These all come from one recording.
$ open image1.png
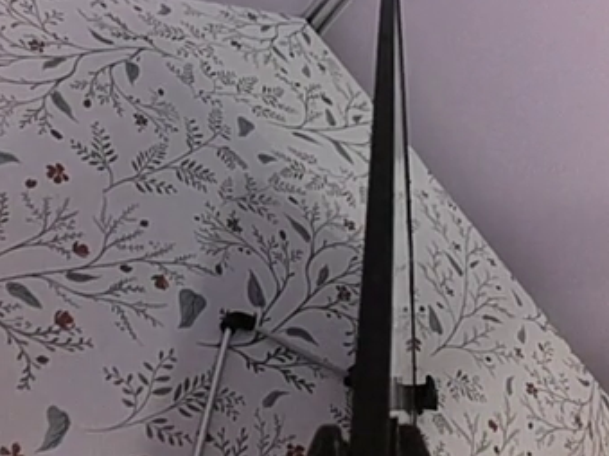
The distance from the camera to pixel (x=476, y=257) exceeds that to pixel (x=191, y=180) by 9in.
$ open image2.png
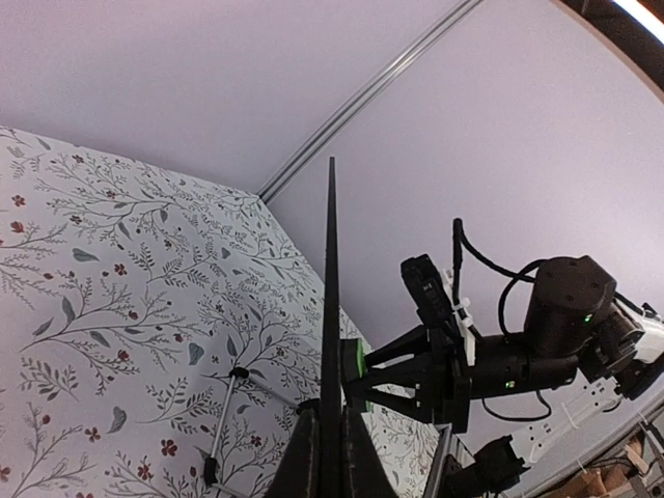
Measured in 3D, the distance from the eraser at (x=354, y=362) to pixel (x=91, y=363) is 9in.
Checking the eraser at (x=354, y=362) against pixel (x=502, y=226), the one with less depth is the eraser at (x=354, y=362).
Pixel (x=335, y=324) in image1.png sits 18in from the camera.
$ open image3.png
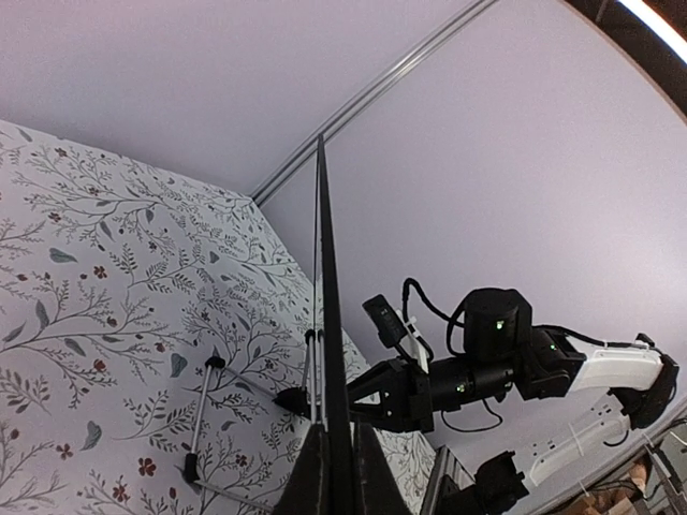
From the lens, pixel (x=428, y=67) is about 30in away.
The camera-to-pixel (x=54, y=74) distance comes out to 13in.
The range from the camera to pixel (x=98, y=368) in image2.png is 10in.
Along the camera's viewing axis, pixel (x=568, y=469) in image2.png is 23in out.
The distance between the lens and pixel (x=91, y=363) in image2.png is 10in.
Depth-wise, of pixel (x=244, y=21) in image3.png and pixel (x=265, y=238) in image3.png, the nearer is pixel (x=244, y=21) in image3.png.
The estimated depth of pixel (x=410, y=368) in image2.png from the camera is 10in.
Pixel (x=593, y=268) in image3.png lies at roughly 25in from the camera.
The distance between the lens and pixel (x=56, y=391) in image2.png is 8in.
